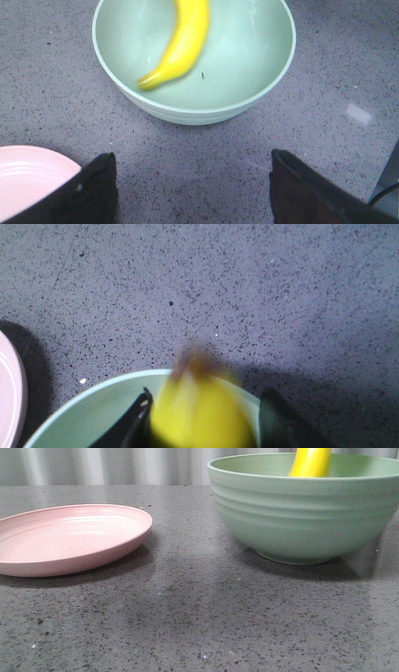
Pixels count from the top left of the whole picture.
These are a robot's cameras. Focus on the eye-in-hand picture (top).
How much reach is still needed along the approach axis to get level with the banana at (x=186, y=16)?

25.7 cm

